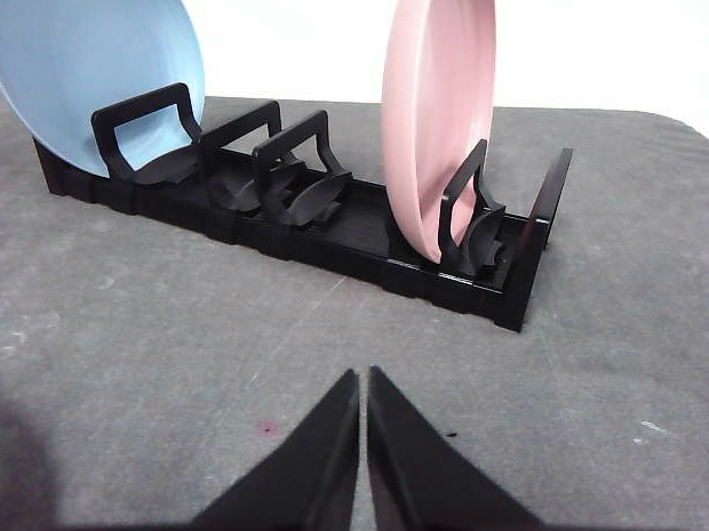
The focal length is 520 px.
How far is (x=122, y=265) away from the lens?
1.194ft

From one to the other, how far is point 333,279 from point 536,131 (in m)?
0.398

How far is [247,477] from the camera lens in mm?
78

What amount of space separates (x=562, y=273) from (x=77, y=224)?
37.1 centimetres

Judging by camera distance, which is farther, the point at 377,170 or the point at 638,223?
the point at 377,170

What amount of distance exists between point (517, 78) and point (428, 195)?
411mm

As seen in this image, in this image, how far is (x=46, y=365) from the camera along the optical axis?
0.929 feet

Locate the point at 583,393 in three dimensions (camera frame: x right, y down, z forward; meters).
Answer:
(0.124, 0.069, 0.280)

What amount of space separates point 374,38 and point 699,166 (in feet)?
1.327

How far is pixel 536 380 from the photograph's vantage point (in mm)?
286

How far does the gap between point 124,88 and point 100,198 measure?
0.102 m

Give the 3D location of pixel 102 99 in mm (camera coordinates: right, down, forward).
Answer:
(-211, -139, 438)

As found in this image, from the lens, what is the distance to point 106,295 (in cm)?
33.6

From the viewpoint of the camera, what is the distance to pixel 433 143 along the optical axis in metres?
0.367

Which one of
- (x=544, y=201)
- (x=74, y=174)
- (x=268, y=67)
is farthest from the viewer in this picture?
(x=268, y=67)

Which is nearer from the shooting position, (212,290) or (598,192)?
(212,290)

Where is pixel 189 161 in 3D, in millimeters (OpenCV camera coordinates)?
(-149, -94, 468)

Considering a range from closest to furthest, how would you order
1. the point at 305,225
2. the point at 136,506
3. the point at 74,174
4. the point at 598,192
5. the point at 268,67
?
1. the point at 136,506
2. the point at 305,225
3. the point at 74,174
4. the point at 598,192
5. the point at 268,67

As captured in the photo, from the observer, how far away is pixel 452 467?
8.0 cm

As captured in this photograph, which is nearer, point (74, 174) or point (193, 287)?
point (193, 287)

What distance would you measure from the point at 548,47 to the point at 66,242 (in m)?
0.590

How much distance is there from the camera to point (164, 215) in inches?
16.20

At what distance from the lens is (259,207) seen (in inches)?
16.23
